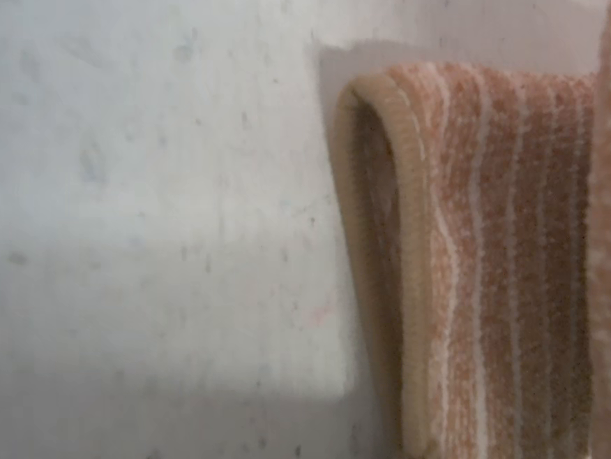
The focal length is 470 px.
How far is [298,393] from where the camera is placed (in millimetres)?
82

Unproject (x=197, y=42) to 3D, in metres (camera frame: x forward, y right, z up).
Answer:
(0.068, -0.015, 0.025)

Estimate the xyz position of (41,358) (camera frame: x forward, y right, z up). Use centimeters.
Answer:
(6.0, -3.0, -1.4)

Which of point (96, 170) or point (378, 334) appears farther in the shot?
point (378, 334)

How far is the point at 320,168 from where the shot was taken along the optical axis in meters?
0.083

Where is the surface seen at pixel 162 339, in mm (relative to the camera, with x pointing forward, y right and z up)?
(68, -19, -14)

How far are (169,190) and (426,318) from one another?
46 mm

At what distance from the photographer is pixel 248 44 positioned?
7.3 centimetres

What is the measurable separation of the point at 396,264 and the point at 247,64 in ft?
0.135

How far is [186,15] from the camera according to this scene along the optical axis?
0.067 m

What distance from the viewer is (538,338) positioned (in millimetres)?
102

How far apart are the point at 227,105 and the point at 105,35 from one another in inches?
0.69

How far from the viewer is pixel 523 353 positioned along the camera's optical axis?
99 millimetres

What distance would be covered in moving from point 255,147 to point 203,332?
2.7cm

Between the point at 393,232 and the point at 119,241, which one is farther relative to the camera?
the point at 393,232

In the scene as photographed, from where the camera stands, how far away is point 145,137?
6.5cm

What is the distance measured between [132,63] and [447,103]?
5.1 centimetres

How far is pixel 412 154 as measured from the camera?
7.4 cm

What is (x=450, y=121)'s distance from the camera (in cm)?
8.1
